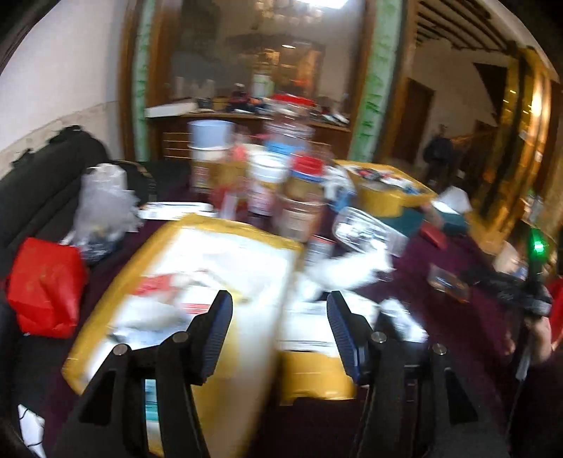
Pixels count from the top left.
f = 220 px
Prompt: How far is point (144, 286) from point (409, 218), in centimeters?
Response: Roughly 47.3 cm

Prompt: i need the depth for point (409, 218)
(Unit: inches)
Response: Roughly 15.4 in

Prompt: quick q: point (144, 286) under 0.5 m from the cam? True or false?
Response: True

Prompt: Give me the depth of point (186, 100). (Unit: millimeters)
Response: Roughly 1083 mm

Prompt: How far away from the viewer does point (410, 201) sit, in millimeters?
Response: Roughly 489 mm

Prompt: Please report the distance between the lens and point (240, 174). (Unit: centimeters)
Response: Roughly 32.6 cm

